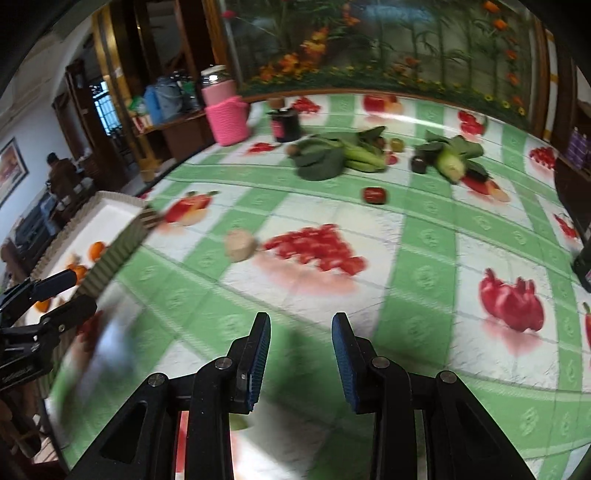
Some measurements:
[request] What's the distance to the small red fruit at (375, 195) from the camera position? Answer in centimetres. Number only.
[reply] 22.2
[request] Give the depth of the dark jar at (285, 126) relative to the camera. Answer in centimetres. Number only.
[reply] 36.6
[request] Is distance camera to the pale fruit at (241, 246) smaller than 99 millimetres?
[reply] no
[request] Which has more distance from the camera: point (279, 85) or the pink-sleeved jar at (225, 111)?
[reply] point (279, 85)
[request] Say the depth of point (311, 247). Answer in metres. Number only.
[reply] 0.205
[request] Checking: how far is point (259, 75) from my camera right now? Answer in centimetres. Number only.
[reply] 101.2
